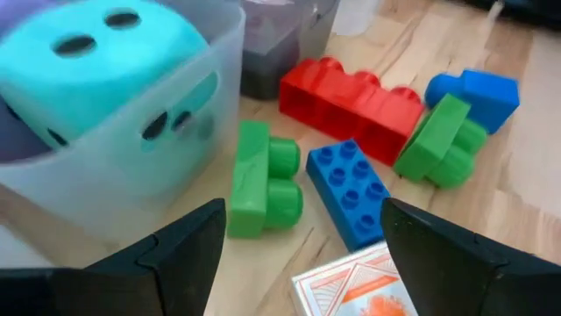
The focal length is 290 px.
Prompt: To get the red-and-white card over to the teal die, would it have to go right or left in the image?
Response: left

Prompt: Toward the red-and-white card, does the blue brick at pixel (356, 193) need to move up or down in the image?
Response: down

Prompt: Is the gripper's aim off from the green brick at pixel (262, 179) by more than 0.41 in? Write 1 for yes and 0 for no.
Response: 1

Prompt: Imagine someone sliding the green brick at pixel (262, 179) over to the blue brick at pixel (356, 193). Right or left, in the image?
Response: right

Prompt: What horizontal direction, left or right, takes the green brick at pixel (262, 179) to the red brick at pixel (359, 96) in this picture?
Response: right

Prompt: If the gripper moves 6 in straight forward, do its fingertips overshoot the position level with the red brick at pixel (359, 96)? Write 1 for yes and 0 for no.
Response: 1

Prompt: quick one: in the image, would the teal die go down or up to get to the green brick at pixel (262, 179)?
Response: down

